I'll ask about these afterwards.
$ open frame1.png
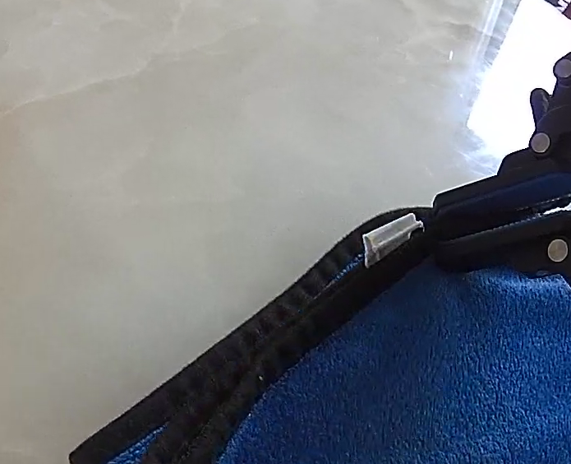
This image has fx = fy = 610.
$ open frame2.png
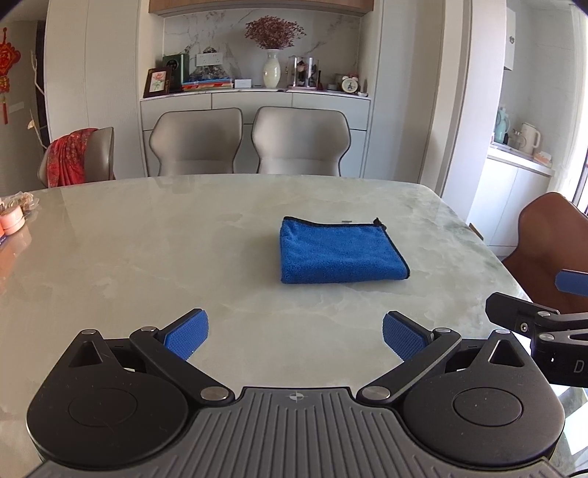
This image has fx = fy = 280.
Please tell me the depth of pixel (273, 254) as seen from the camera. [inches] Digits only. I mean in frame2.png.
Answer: 17.4
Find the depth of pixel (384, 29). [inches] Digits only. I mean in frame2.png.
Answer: 40.0
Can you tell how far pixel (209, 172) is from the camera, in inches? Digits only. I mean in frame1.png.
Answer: 9.7
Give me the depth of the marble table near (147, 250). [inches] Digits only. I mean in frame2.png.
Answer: 17.0
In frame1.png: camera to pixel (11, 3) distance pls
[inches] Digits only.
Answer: 12.1
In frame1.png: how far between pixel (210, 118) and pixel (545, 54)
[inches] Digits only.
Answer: 9.2
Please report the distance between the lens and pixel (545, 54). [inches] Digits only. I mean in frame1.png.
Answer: 14.3
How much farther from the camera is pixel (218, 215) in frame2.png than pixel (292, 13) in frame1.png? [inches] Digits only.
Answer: 8.2
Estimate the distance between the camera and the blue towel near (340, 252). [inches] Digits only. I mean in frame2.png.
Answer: 16.6
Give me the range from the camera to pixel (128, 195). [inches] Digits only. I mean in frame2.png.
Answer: 24.1
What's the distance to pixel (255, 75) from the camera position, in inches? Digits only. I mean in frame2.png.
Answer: 55.8
